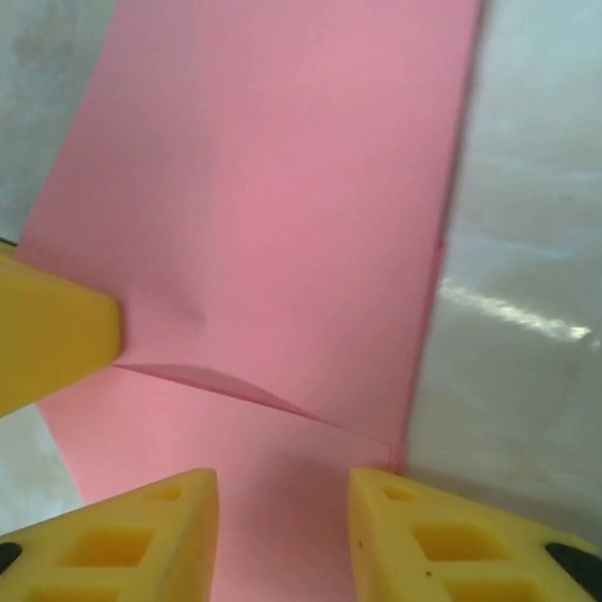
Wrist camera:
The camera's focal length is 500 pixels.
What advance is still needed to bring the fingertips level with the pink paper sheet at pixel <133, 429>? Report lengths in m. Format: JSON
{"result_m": 0.043}
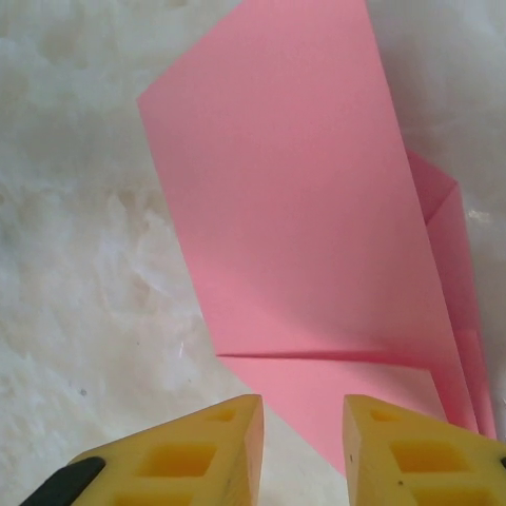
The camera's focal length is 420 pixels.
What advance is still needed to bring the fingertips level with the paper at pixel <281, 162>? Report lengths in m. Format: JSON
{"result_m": 0.061}
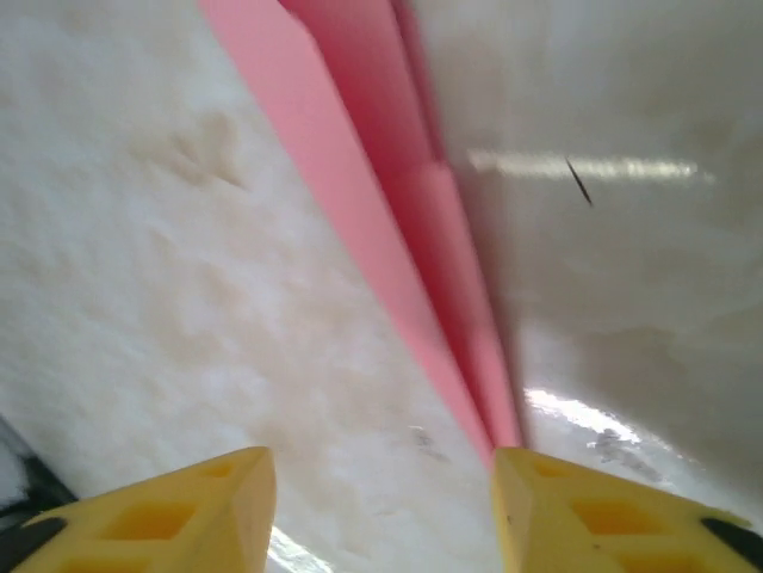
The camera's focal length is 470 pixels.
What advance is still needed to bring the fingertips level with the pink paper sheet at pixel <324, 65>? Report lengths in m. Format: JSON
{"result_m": 0.070}
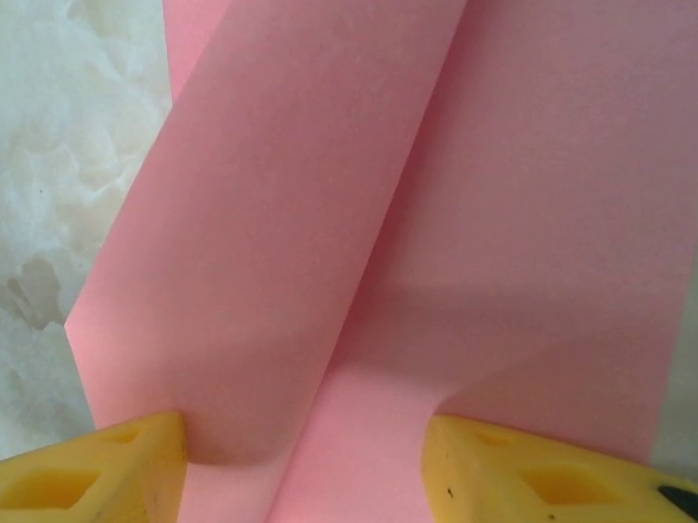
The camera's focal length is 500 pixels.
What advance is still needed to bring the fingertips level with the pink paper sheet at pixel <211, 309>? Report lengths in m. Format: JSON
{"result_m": 0.007}
